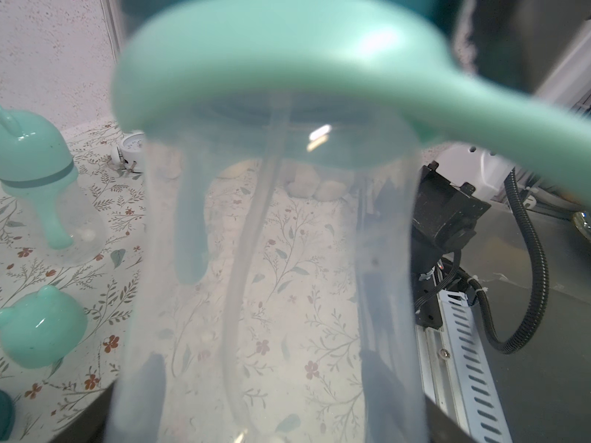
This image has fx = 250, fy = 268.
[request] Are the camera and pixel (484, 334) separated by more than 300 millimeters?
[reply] yep
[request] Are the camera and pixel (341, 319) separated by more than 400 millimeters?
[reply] nope
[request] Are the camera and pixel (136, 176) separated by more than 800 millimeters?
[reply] nope
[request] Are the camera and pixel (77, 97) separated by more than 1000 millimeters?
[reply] nope
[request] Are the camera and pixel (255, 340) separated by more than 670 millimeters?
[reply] nope
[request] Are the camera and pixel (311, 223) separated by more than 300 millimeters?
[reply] yep
